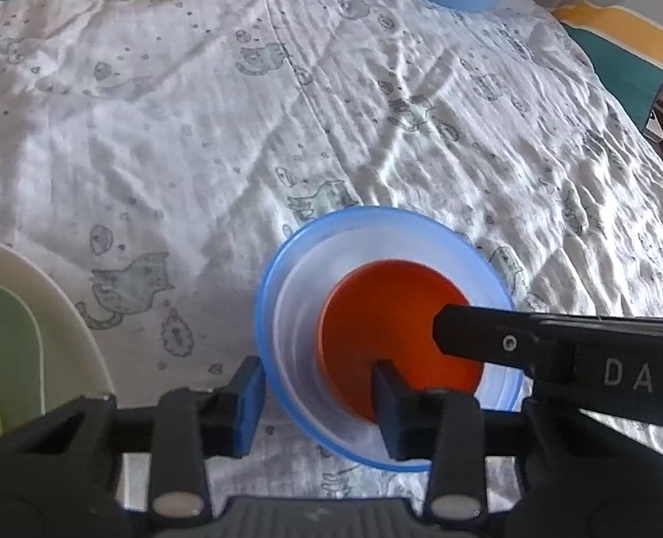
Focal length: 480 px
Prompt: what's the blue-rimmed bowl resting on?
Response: The white patterned cloth.

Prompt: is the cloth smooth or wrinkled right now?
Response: Wrinkled.

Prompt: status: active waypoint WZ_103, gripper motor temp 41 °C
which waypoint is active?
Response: The active waypoint is WZ_103.

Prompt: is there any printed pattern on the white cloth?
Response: Yes, grey animal prints.

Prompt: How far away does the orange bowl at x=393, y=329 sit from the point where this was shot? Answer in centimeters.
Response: 16.0 cm

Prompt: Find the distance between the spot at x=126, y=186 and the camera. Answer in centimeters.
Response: 21.0 cm

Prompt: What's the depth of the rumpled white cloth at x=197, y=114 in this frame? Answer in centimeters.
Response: 25.0 cm

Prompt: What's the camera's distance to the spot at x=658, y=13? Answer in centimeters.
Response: 46.0 cm

